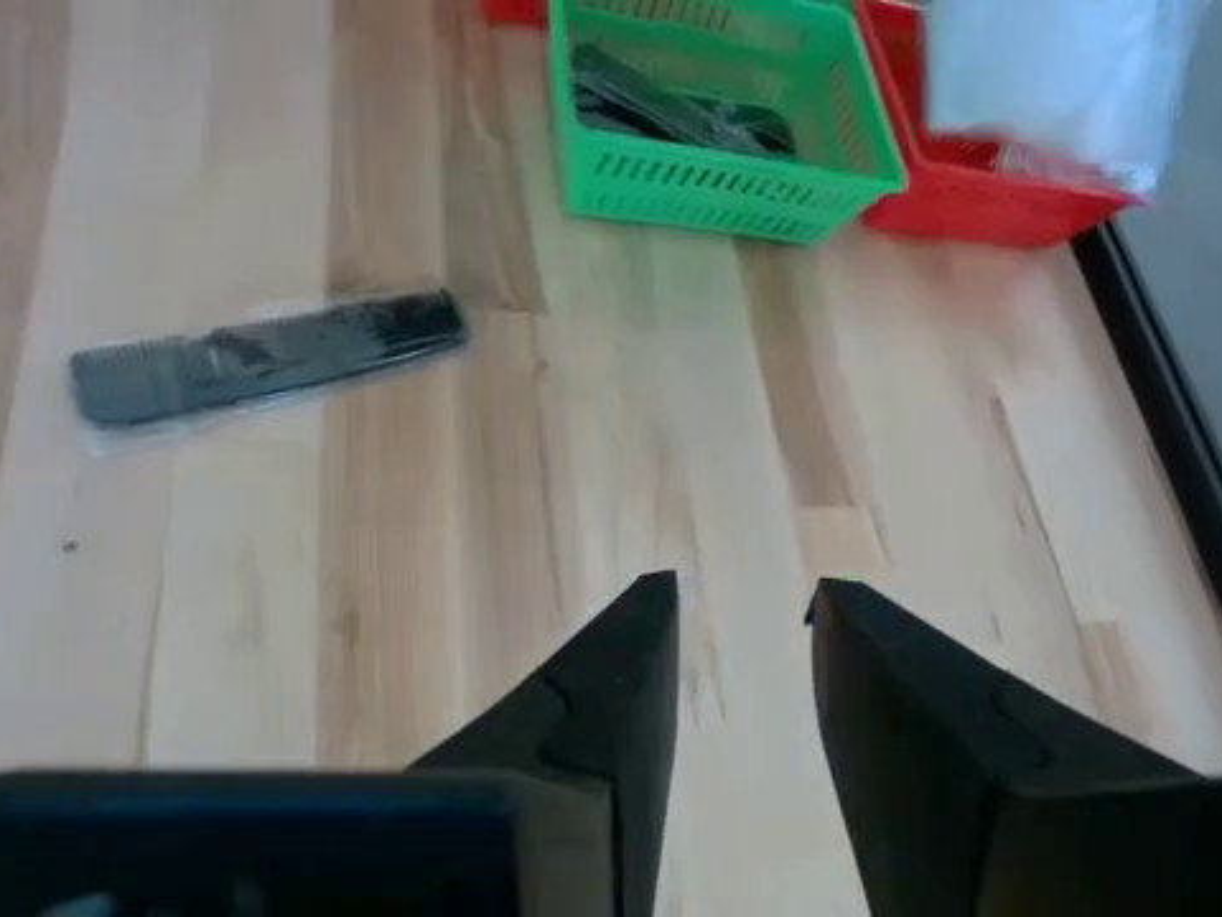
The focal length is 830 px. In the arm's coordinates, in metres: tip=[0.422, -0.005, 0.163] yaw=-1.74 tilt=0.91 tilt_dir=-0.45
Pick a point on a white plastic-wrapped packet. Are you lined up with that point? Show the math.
White plastic-wrapped packet: at (1055, 72)
Spot straight below the gripper: (508, 777)
Gap right in the picture ≈ 0.225 m
Gap up in the picture ≈ 0.331 m
Picture right, in the arm's axes = (cos(yaw), sin(yaw)) = (cos(-1.74), sin(-1.74)) = (-0.168, -0.986)
Picture up, in the arm's axes = (-sin(yaw), cos(yaw)) = (0.986, -0.168)
Move = gap right × picture right + gap up × picture up = 0.225 × (-0.168, -0.986) + 0.331 × (0.986, -0.168) = (0.289, -0.277) m
Target = tip + move = (0.422, -0.005) + (0.289, -0.277) = (0.711, -0.282) m
Distance to move = √(0.289² + (-0.277)²) = 0.400 m
Lined up (within 0.02 m)? 0.400 ≥ 0.02, so no
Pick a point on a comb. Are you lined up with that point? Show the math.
Comb: at (171, 378)
Spot straight below the gripper: (508, 777)
Gap right in the picture ≈ -0.122 m
Gap up in the picture ≈ 0.115 m
Picture right, in the arm's axes = (cos(yaw), sin(yaw)) = (cos(-1.74), sin(-1.74)) = (-0.168, -0.986)
Picture up, in the arm's axes = (-sin(yaw), cos(yaw)) = (0.986, -0.168)
Move = gap right × picture right + gap up × picture up = -0.122 × (-0.168, -0.986) + 0.115 × (0.986, -0.168) = (0.134, 0.101) m
Target = tip + move = (0.422, -0.005) + (0.134, 0.101) = (0.556, 0.096) m
Distance to move = √(0.134² + 0.101²) = 0.168 m
Lined up (within 0.02 m)? 0.168 ≥ 0.02, so no
